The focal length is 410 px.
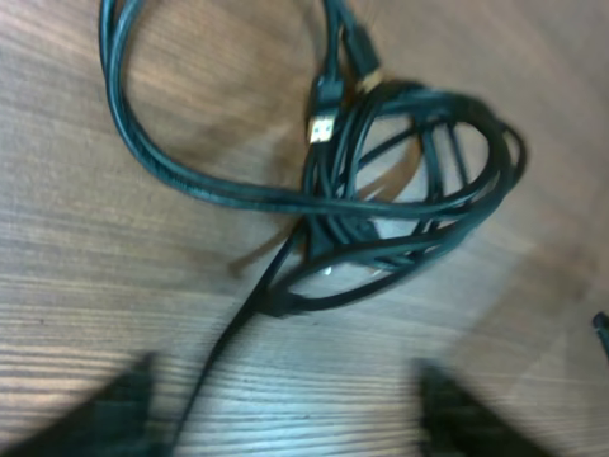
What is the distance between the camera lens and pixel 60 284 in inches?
6.90

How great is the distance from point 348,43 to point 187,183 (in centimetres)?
11.2

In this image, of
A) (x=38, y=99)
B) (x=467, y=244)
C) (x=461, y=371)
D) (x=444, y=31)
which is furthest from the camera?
(x=461, y=371)

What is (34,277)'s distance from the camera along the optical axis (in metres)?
0.169

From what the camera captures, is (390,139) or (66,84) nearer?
(66,84)

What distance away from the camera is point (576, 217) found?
404mm

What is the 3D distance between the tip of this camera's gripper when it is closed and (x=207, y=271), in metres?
0.126

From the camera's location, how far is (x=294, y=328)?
0.252m

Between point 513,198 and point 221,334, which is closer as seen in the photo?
point 221,334

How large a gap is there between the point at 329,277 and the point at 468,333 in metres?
0.174

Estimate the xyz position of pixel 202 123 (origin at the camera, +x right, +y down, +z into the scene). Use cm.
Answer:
(-4.7, -4.9, 18.9)

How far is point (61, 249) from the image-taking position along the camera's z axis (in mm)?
172

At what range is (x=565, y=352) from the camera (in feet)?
1.570

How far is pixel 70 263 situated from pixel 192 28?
0.115 meters

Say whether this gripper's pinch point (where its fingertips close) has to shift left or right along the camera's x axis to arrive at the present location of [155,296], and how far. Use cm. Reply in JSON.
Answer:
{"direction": "left", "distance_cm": 7.0}

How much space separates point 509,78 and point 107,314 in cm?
29.9

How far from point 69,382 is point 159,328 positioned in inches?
1.83

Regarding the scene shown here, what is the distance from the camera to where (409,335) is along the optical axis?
31.5 centimetres

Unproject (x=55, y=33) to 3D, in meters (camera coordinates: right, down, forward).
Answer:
(-0.094, -0.073, 0.151)

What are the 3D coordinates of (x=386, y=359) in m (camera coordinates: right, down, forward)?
(0.061, 0.098, 0.308)

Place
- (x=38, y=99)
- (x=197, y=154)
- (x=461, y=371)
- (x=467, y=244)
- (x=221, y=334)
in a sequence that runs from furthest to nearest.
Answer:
(x=461, y=371) → (x=467, y=244) → (x=221, y=334) → (x=197, y=154) → (x=38, y=99)

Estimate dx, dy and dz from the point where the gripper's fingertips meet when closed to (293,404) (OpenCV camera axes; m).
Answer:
(-0.004, 0.082, 0.175)

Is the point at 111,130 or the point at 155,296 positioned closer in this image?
the point at 111,130

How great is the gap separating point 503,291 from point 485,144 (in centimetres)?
14.4

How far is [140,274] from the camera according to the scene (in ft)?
0.634

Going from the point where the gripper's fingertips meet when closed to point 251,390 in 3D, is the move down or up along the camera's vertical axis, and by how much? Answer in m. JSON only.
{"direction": "down", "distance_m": 0.064}

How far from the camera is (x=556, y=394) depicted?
0.499 metres
